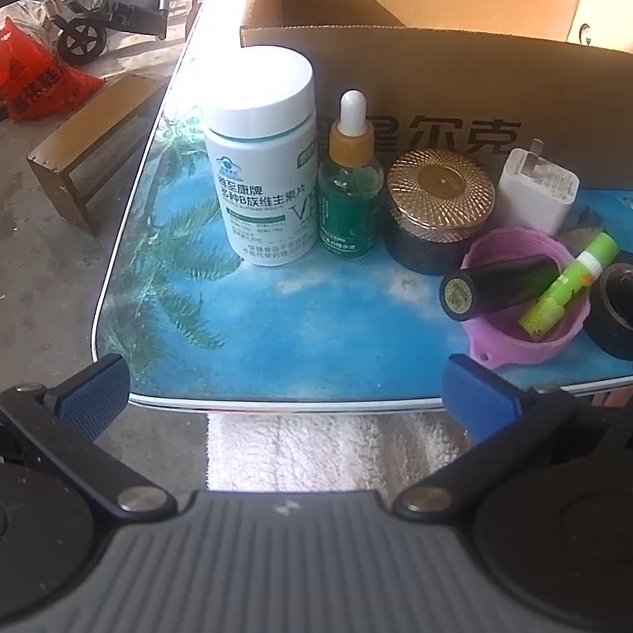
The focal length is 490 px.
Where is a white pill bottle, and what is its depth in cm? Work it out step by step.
Pixel: (265, 168)
Opposite edges: (208, 160), (317, 152)
Apparent size = sqrt((317 - 208)^2 + (160 - 152)^2) = 109 px
Physical size: about 5.0 cm
Distance from the camera = focal length * physical size / apparent size = 490 * 5.0 / 109 = 22.5 cm
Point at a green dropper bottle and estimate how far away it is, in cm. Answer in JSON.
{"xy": [349, 200], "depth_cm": 23.2}
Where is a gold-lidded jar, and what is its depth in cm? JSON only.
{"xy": [440, 210], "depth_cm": 23.2}
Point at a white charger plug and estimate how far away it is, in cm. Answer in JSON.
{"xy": [537, 194], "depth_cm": 23.3}
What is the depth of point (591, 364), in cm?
21.8
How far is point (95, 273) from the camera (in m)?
0.89
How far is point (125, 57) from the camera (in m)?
1.41
